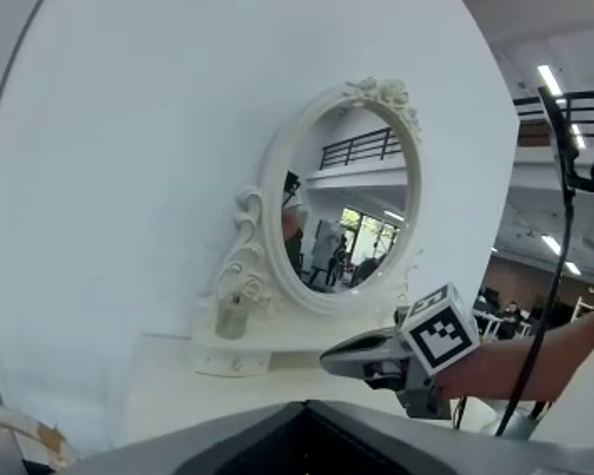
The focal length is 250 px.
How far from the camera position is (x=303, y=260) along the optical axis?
68.9cm

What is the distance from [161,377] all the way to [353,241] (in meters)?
0.627

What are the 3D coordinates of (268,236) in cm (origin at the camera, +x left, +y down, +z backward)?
(6.9, -0.3, -61.3)

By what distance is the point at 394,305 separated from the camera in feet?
2.699

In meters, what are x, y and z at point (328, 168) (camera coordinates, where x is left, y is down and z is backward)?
(-0.086, -0.192, -0.696)

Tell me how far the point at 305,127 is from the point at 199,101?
0.260m

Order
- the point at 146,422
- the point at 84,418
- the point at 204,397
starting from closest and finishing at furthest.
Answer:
the point at 146,422 < the point at 204,397 < the point at 84,418

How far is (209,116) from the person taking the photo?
1.906 feet

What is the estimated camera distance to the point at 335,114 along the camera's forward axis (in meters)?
0.656

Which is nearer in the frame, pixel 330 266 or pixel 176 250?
pixel 176 250

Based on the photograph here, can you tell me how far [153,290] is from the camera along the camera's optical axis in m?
0.582

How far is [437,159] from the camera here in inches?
32.49

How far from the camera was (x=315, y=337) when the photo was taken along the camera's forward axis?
0.656 m

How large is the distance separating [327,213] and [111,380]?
0.792 meters

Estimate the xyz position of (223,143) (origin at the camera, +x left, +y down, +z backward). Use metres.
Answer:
(0.176, -0.233, -0.599)

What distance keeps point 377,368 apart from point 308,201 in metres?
0.493

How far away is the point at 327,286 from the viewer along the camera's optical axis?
2.382 feet

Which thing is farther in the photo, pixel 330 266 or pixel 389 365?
pixel 330 266

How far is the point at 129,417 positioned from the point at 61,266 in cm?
42.7

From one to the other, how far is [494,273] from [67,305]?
6.008m

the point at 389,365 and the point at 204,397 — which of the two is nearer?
the point at 389,365

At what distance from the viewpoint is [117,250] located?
54.4 centimetres

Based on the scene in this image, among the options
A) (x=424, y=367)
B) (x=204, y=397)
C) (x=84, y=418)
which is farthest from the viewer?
(x=84, y=418)
